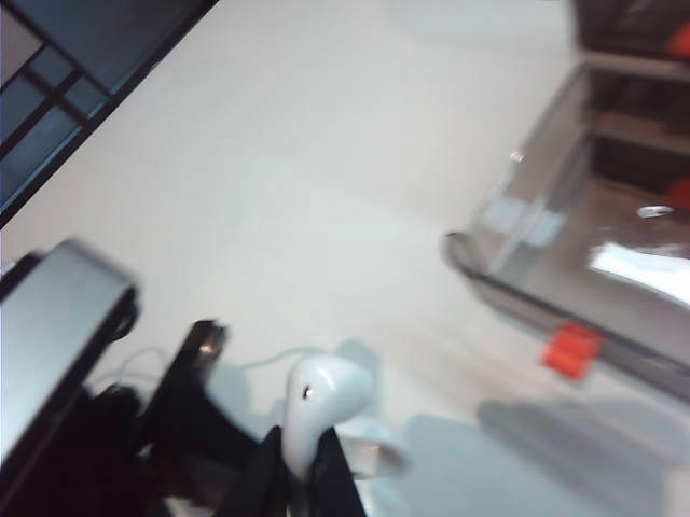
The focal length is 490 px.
I'm trying to figure out if pixel <214, 350> or pixel <18, 130> is closer to the camera. Which?
pixel <214, 350>

Estimate depth: pixel <477, 91>. No need to be exact. Write numbers in words.
four hundred eleven millimetres

Depth to pixel <632, 55>, please. No need to be exact. Write numbers in words.
two hundred twenty-three millimetres

In this photo, does pixel <53, 137> lie less than 3500 millimetres from the point the shot was taken from?
yes

How far from pixel <53, 137> is pixel <18, 130>? No need to be exact. Write numbers in words.
one hundred sixty-four millimetres

depth check: pixel <233, 431> vs pixel <138, 29>, which is farther
pixel <138, 29>

How much is the distance from pixel <138, 29> to pixel <632, 55>? No need to be exact. Write numbers in words.
three thousand one hundred two millimetres

